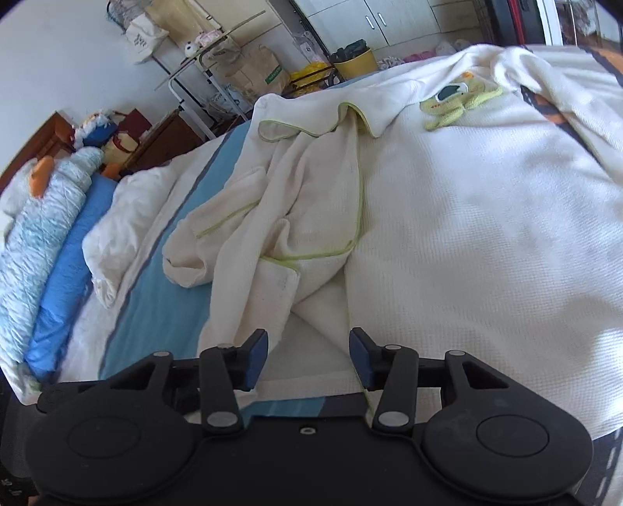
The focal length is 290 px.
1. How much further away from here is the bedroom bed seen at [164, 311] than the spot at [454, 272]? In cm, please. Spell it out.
nineteen centimetres
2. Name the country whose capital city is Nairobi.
Kenya
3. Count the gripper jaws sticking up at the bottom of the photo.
There are two gripper jaws.
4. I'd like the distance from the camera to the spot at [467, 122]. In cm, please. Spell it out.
twenty-five centimetres
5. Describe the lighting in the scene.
Soft indoor daylight, fairly bright
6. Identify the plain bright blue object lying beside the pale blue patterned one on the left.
A blue pillow or cushion
